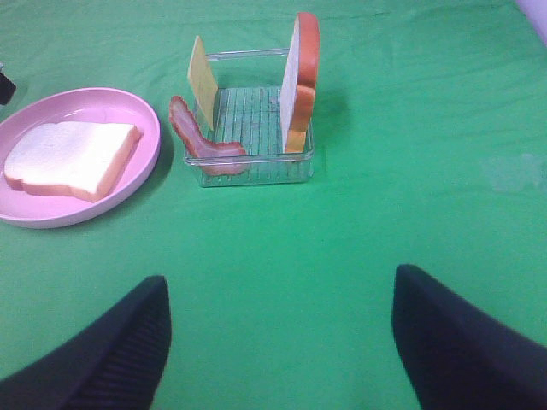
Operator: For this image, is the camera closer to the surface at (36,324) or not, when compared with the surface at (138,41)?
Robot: Yep.
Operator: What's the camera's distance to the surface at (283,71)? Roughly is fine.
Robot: 586 millimetres.
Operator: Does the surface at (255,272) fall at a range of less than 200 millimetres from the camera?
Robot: Nope.
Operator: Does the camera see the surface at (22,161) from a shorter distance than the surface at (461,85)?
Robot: Yep.
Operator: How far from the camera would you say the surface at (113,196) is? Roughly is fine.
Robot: 424 millimetres.
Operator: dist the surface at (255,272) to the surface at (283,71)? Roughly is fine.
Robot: 310 millimetres.
